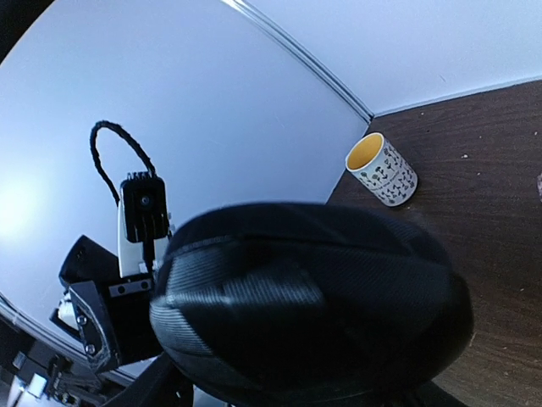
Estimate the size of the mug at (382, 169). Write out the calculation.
Real size ≈ 14.1 cm
Edge pixels: (356, 143), (410, 197)
Size in pixels = √((410 - 356)² + (197 - 143)²) = 76 px
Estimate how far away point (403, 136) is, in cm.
61.6
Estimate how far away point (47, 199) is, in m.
0.527
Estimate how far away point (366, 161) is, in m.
0.519
